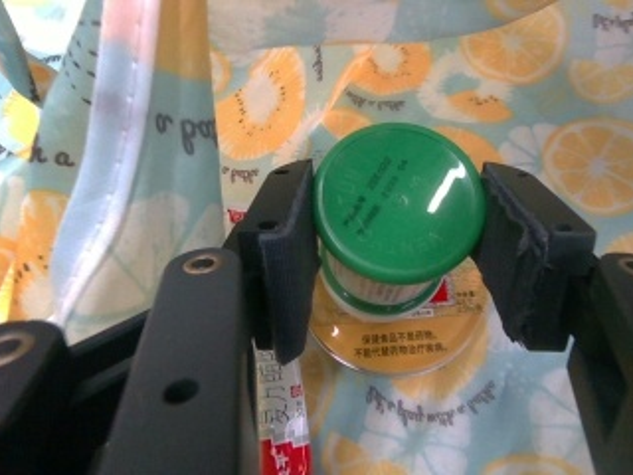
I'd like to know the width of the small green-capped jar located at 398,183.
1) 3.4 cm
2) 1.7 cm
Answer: 1
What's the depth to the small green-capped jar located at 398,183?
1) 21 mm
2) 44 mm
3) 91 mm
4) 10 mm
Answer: 3
